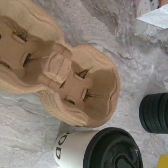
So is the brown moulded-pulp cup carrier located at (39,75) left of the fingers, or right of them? left
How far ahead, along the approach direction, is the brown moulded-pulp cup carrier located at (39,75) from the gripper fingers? 16.7 cm
